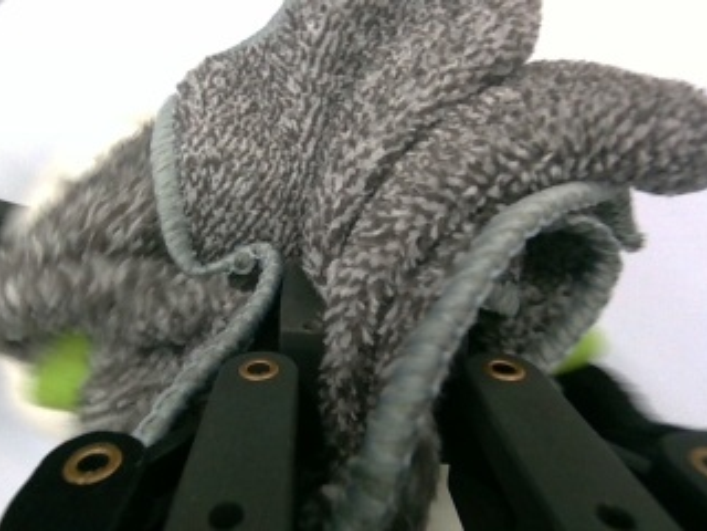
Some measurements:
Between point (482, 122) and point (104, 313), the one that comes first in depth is point (482, 122).
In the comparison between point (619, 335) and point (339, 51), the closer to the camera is point (339, 51).
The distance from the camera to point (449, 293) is 0.074 m.
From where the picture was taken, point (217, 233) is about 0.114 m away.
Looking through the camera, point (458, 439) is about 0.078 m away.
